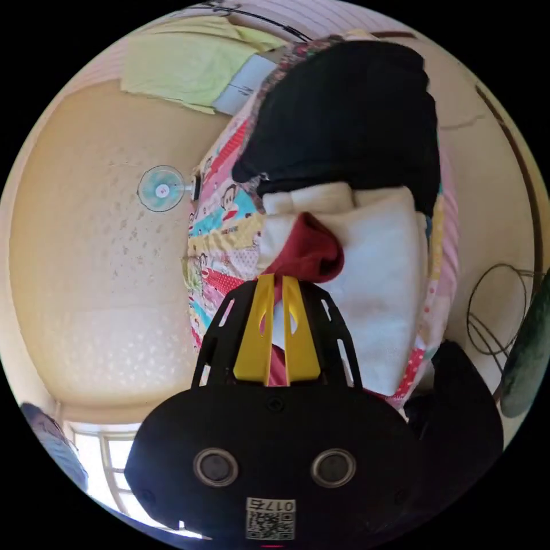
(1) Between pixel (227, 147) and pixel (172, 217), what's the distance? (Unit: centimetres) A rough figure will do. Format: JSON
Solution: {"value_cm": 82}
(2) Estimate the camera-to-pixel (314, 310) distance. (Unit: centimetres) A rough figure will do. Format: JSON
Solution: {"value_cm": 9}
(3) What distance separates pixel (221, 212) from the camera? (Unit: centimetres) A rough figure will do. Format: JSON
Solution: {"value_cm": 63}
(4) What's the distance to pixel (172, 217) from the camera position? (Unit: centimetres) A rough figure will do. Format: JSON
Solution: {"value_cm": 109}
